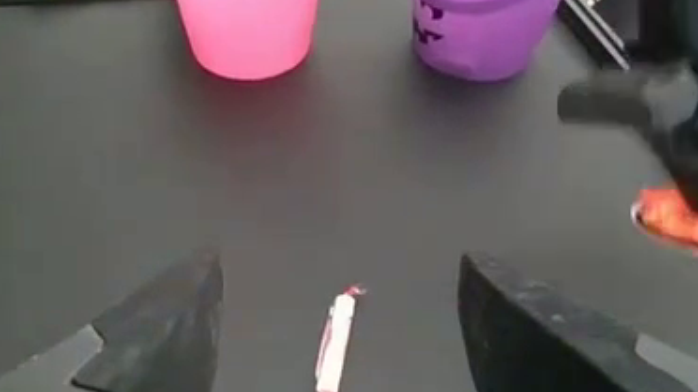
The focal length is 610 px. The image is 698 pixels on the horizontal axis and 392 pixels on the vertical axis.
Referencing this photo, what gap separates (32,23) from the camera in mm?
577

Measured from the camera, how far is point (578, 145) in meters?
0.50

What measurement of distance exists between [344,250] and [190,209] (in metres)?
0.12

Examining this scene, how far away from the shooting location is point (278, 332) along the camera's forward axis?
1.227 feet

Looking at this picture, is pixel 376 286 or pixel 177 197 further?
pixel 177 197

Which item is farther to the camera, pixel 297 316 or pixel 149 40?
pixel 149 40

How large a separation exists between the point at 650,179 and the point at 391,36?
258mm

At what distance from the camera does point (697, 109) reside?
0.32 meters

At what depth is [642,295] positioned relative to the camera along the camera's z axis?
1.342 ft

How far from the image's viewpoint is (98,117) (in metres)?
0.49

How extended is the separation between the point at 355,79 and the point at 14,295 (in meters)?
0.33

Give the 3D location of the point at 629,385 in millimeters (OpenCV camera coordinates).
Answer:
(28, 19, 66)

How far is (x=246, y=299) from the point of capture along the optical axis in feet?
1.27

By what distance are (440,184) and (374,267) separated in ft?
0.30

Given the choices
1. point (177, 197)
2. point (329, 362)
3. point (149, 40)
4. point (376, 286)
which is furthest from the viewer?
point (149, 40)

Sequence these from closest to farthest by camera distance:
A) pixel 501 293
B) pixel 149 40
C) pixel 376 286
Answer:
pixel 501 293
pixel 376 286
pixel 149 40

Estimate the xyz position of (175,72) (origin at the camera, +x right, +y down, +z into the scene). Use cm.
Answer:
(-15.8, -11.2, 53.7)

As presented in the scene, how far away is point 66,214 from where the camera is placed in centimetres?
42.3

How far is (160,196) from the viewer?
1.445ft

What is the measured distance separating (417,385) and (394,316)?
1.82 inches

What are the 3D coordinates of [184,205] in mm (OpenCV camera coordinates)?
(-120, 7, 437)

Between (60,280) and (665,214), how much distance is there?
1.251ft

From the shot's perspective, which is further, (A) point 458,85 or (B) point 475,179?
(A) point 458,85
